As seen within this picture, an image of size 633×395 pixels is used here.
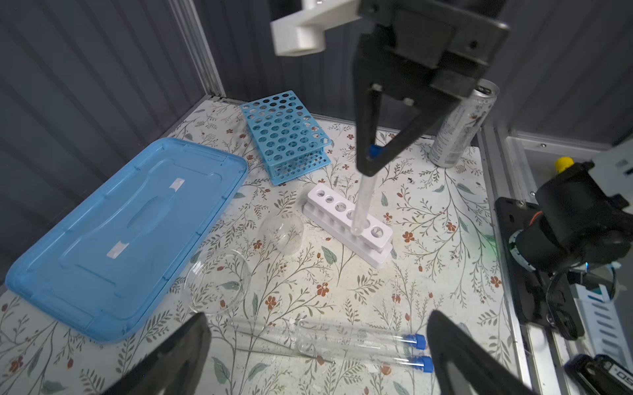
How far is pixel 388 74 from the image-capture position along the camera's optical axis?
0.128 m

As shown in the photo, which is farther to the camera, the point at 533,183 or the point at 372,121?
the point at 533,183

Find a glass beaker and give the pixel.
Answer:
(283, 232)

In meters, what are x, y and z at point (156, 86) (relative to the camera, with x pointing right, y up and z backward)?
(-0.383, 0.247, -0.528)

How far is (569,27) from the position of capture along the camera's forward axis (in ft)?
1.217

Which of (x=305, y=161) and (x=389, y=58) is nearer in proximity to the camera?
(x=389, y=58)

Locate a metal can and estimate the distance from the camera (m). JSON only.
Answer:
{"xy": [462, 126], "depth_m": 0.380}

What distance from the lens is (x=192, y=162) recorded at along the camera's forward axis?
1.551ft

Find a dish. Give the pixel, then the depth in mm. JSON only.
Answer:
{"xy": [218, 280], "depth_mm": 336}

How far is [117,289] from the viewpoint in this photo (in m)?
0.325

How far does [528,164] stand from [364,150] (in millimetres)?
493

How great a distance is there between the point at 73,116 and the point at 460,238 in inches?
27.69

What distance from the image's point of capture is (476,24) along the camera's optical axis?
89 mm

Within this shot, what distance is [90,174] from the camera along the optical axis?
44.1 centimetres

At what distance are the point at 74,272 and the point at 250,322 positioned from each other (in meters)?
0.289

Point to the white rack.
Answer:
(348, 222)

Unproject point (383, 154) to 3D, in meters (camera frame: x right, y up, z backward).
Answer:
(0.049, 0.029, -0.163)

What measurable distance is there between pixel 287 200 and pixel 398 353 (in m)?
0.275

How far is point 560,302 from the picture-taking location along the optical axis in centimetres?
29.4

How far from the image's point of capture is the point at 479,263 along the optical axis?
34.1 centimetres

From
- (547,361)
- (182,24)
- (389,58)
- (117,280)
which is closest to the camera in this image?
(389,58)

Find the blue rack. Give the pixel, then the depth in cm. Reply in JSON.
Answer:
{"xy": [286, 133], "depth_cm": 45.1}
